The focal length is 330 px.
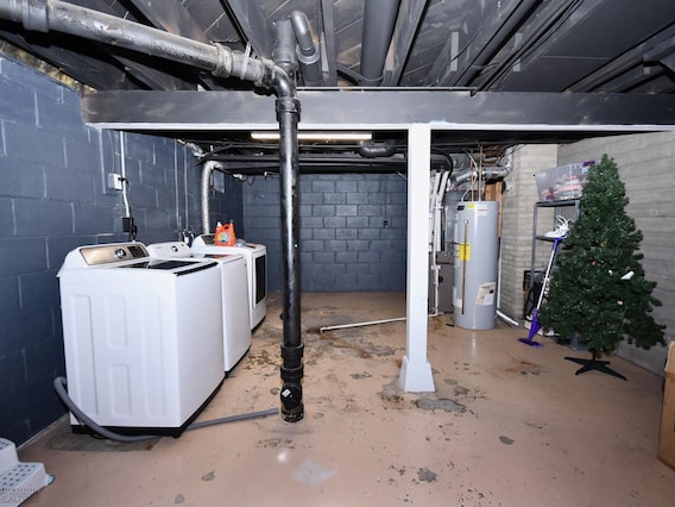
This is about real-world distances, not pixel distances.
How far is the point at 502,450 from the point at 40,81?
3647mm

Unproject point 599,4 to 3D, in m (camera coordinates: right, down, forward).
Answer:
(1.31, -1.25, 1.59)

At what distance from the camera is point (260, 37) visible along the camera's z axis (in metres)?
1.93

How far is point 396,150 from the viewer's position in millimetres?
4265

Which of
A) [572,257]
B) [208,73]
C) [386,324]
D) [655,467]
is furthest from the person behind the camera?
[386,324]

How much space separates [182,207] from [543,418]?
389cm

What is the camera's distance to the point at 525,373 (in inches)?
115

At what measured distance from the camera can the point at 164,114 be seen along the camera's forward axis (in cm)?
247

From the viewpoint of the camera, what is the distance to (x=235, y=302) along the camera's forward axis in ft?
9.76

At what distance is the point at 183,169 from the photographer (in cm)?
380

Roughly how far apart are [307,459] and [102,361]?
1354 millimetres

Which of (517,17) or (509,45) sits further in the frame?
(509,45)

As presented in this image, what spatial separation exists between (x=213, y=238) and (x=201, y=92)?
1865 mm

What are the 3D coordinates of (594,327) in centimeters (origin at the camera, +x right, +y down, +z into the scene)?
(228, 66, 280)

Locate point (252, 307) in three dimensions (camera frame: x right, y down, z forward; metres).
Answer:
(-1.00, 0.64, 3.92)

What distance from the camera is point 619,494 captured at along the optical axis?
5.22 feet

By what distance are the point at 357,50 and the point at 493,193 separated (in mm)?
3916

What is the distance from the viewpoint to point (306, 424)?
223 centimetres

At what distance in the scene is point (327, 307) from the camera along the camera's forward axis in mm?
5312

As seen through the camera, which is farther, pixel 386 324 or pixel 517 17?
pixel 386 324

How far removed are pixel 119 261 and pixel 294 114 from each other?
153 cm

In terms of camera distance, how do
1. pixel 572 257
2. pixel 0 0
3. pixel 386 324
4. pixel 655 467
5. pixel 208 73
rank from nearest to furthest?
1. pixel 0 0
2. pixel 655 467
3. pixel 208 73
4. pixel 572 257
5. pixel 386 324

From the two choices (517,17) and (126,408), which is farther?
(126,408)
